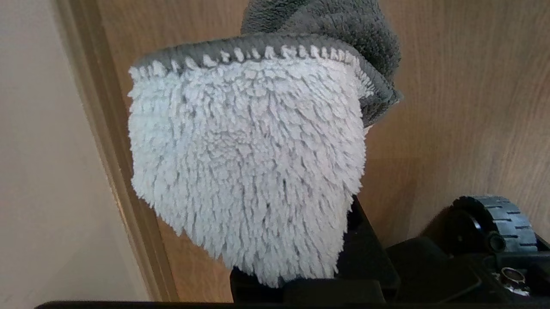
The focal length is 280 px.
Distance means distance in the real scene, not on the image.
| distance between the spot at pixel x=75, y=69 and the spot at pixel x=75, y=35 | 5.0 centimeters |
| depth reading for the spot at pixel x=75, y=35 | 41.4 centimeters |
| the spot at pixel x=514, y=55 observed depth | 40.5 centimeters |
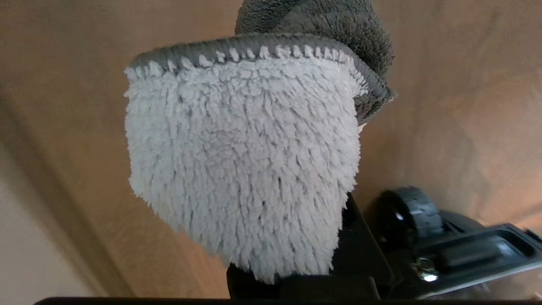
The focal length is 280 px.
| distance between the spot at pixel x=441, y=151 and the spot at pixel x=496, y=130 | 12.0 centimeters |
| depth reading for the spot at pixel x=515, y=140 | 57.6 centimeters |
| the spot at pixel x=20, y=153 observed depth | 40.6 centimeters |
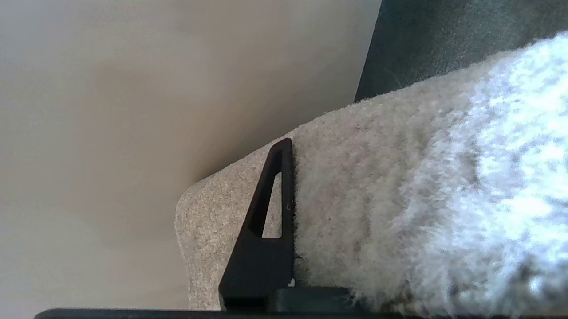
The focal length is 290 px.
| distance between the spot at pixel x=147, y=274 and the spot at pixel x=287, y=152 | 20.8 centimeters |
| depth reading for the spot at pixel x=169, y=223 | 21.8 centimeters |
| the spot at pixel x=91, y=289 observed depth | 22.8 centimeters |
